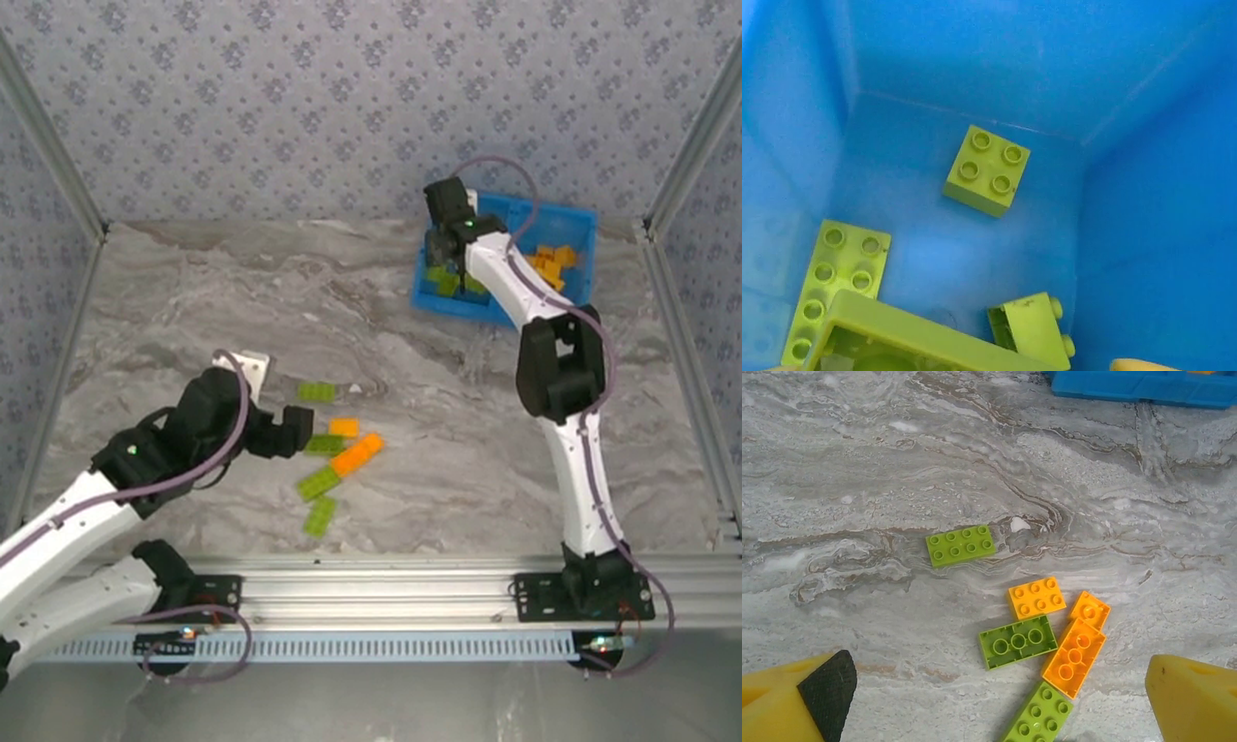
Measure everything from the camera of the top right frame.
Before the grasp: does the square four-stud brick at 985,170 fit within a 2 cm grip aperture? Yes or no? No
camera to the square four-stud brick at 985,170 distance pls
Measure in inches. It's 7.4 in away.
